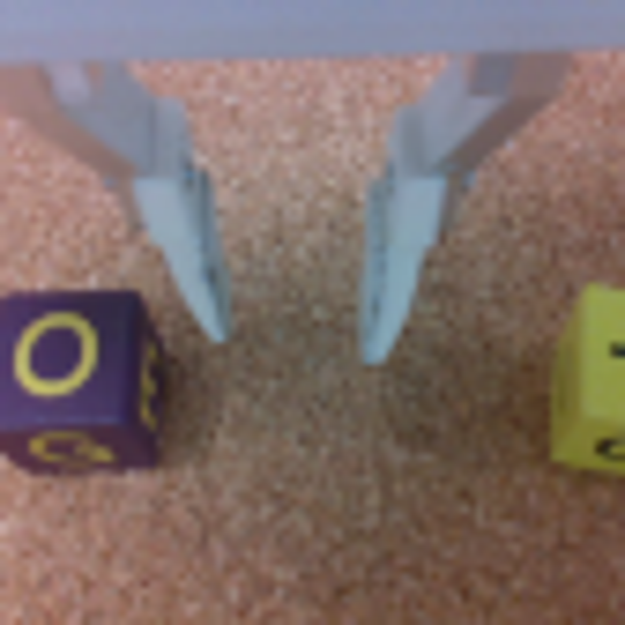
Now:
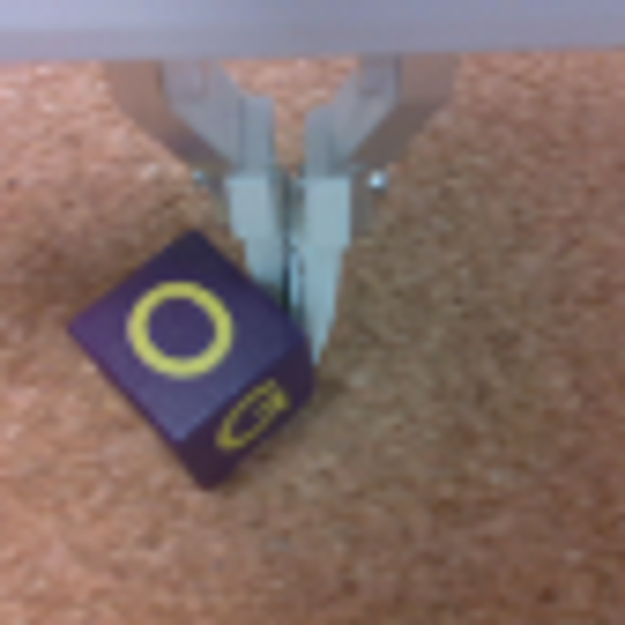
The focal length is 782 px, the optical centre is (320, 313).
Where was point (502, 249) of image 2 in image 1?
out of view
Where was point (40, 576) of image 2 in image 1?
out of view
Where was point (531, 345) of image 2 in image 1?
out of view
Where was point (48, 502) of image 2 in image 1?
out of view
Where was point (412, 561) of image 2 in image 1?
out of view
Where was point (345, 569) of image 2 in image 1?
out of view
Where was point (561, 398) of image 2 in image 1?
out of view
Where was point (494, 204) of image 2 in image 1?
out of view
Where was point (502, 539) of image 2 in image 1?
out of view
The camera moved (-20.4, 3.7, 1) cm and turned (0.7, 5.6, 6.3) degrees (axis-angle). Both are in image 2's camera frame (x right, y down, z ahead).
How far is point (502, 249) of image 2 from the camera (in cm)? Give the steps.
In image 1: out of view, so can't triangulate
Depth ~ 20.6 cm
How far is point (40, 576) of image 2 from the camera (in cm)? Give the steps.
In image 1: out of view, so can't triangulate
Depth ~ 16.9 cm
